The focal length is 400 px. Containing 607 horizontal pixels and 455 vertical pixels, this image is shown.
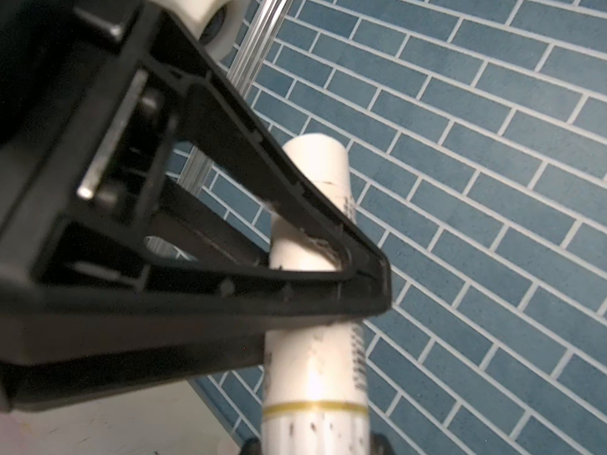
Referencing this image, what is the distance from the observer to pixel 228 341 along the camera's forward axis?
0.346 feet

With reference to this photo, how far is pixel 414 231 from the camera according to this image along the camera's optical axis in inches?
21.94

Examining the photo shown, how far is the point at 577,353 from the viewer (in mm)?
442

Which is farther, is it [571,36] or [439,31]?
[439,31]

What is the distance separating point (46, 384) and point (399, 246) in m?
0.516

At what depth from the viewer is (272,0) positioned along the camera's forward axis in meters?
0.714

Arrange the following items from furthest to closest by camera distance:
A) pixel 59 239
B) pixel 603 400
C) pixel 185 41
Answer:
1. pixel 603 400
2. pixel 185 41
3. pixel 59 239

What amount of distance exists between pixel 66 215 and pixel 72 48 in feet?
0.097

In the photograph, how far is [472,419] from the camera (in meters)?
0.489

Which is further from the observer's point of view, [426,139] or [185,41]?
[426,139]

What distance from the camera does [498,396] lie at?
0.477 m

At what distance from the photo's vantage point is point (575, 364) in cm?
44.3

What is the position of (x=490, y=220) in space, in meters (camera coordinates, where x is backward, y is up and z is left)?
(-0.508, 0.008, -0.236)

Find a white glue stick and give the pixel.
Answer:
[316,371]

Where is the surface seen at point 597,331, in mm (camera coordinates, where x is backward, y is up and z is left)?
(-436, -106, -319)

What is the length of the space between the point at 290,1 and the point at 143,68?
741 mm

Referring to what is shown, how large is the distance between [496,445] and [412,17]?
1.808 feet

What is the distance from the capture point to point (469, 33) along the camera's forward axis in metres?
0.553
